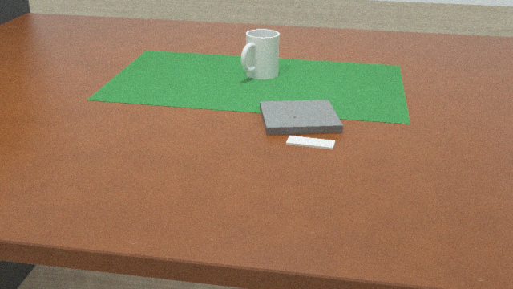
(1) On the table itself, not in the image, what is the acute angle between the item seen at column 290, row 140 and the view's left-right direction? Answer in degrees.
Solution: 14
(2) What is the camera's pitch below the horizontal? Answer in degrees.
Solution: 26
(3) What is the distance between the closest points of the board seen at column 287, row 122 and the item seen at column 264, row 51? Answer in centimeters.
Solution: 13
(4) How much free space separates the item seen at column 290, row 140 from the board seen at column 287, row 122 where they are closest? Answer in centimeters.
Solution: 1
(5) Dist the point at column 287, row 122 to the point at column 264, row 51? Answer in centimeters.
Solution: 25
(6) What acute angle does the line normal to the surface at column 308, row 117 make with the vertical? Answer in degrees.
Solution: 0
